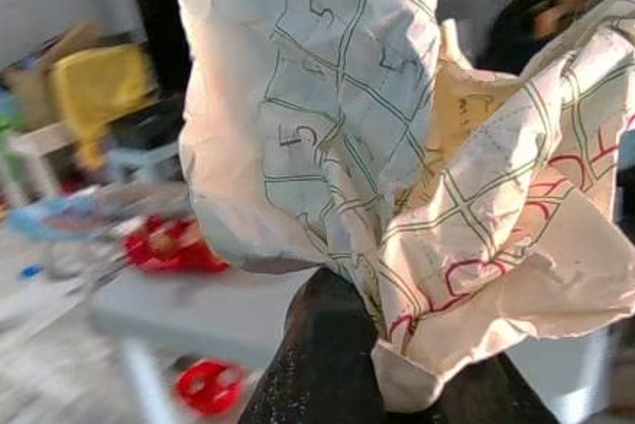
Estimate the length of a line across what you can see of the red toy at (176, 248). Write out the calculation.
Actual size ≈ 7.8 cm
Edges: (176, 272), (177, 221)
Size in the image = √((177 − 176)² + (272 − 221)²) = 51 px
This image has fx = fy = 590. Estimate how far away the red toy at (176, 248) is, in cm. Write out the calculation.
Distance = focal length × actual size / size in the image = 590 × 7.8 / 51 = 90.2 cm
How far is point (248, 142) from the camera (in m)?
0.121
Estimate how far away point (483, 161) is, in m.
0.066
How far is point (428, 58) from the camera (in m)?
0.086
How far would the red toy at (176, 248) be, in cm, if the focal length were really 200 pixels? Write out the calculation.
Distance = focal length × actual size / size in the image = 200 × 7.8 / 51 = 30.6 cm
